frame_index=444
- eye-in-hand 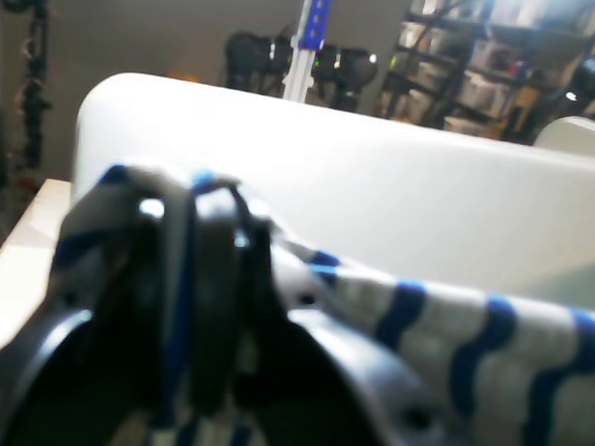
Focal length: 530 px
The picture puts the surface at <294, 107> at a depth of 590 millimeters.
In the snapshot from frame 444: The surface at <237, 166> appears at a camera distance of 599 millimeters.
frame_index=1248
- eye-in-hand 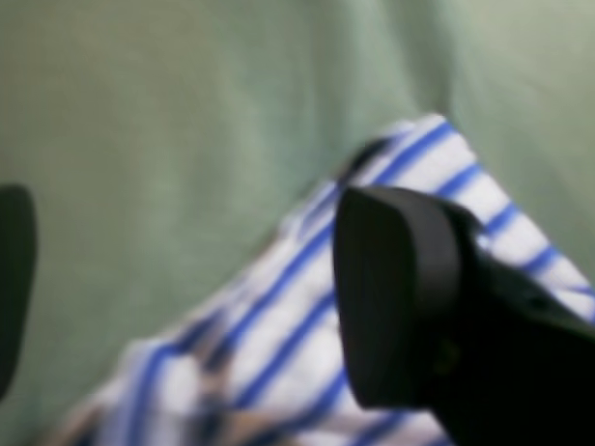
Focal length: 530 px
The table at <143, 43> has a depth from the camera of 186 millimeters.
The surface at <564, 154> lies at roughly 238 millimeters from the camera.
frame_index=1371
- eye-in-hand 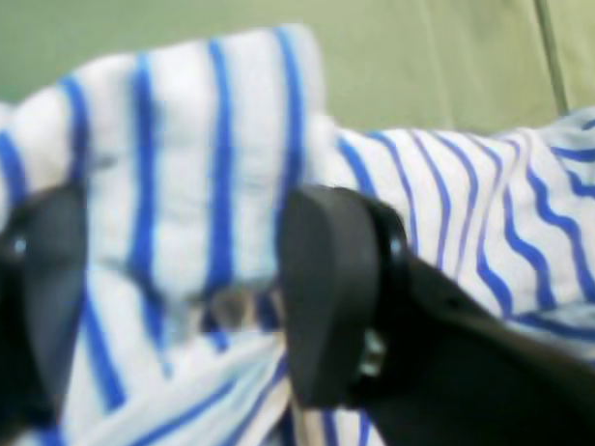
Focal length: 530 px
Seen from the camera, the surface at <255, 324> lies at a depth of 121 millimeters.
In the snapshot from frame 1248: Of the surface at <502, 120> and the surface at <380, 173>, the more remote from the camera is the surface at <502, 120>.
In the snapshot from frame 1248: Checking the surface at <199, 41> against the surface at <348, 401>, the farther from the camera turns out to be the surface at <199, 41>.
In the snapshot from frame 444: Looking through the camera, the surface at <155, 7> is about 2375 millimeters away.
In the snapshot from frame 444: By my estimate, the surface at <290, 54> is 1465 millimeters from the camera.
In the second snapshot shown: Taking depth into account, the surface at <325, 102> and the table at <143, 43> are 70 millimeters apart.
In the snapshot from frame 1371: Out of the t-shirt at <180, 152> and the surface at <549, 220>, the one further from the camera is the surface at <549, 220>.
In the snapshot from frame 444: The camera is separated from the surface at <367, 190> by 645 millimeters.
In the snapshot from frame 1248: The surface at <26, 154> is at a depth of 155 millimeters.
